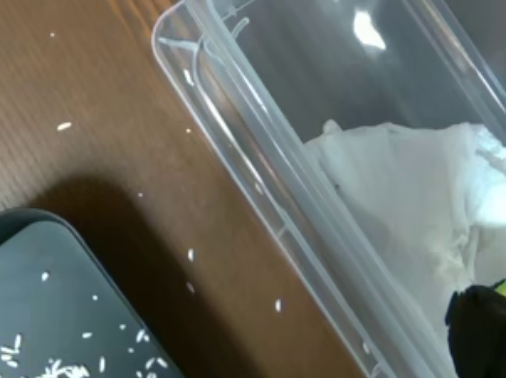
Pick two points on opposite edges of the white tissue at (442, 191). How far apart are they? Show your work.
Physical size ≈ 8.5 cm
Endpoints: (393, 124), (504, 276)
Apparent size = √((504 − 393)² + (276 − 124)²) = 188 px
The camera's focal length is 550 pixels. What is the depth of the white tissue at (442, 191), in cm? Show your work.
Distance = focal length × physical size ÷ apparent size = 550 × 8.5 ÷ 188 = 24.9 cm
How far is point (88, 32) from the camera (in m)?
0.270
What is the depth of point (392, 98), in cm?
28.6
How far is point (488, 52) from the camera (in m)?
0.293
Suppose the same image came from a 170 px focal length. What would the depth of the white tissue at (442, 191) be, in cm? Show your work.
Distance = focal length × physical size ÷ apparent size = 170 × 8.5 ÷ 188 = 7.7 cm
